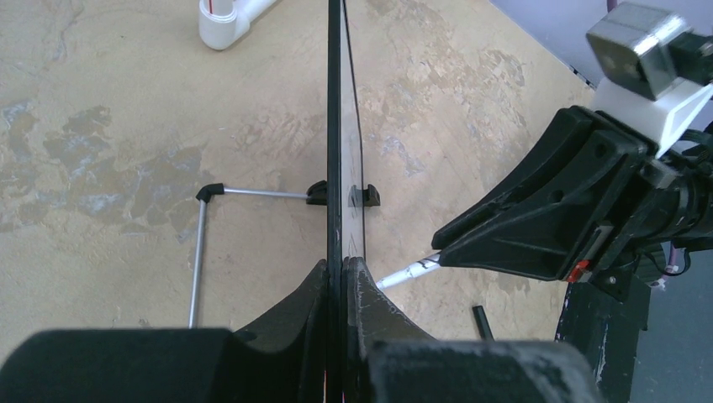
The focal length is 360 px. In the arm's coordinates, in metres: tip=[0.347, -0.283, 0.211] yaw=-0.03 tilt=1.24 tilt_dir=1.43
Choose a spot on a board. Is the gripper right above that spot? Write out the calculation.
Board: at (335, 126)
Where the gripper would land: (283, 309)
Offset right in the image ≈ -0.010 m, ignoring height (the point only appears right of the landing spot because of the viewpoint)
Offset up in the image ≈ 0.052 m
Image right, in the arm's axes = (cos(yaw), sin(yaw)) = (cos(-0.03), sin(-0.03)) = (1.000, -0.030)
Image up, in the arm's axes = (-sin(yaw), cos(yaw)) = (0.030, 1.000)
Move = offset right × image right + offset up × image up = -0.010 × (1.000, -0.030) + 0.052 × (0.030, 1.000) = (-0.008, 0.052) m
Goal = tip + move = (0.347, -0.283) + (-0.008, 0.052) = (0.339, -0.231) m
Distance to move = √((-0.008)² + 0.052²) = 0.053 m
Lined up (within 0.02 m)? 0.053 ≥ 0.02, so no
